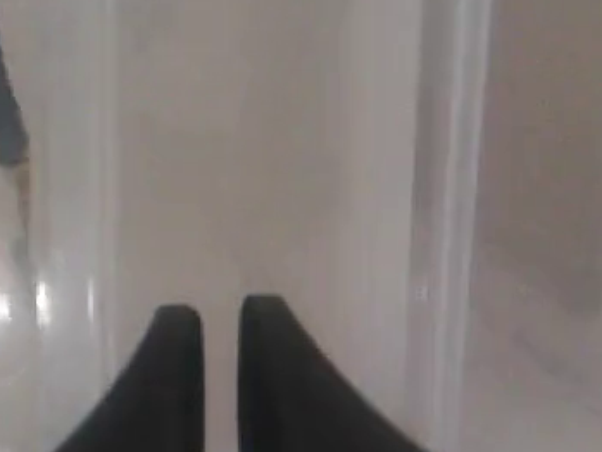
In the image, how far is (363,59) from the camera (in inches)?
7.27

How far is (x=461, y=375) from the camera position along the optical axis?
0.674 ft

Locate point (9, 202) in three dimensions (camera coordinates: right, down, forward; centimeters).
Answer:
(-6.2, -0.5, 17.6)

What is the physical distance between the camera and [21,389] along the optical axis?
0.608 ft

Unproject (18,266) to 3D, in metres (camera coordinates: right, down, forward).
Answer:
(-0.061, 0.009, 0.179)

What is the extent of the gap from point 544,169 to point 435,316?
0.041 metres

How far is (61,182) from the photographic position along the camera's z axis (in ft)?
0.580

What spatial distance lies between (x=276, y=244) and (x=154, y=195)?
0.029 m

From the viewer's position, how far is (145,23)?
0.568 feet

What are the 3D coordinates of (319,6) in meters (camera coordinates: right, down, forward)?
(0.004, -0.047, 0.180)

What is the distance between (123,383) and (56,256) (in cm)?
9.2

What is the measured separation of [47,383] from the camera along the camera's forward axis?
18.6cm

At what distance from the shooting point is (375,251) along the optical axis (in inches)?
7.71

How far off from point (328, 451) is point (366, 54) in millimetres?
118

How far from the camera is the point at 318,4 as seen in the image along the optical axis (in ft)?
0.590

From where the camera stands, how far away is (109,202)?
7.07 inches

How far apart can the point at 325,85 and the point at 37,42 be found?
62mm

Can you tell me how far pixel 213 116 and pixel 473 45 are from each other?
0.058m
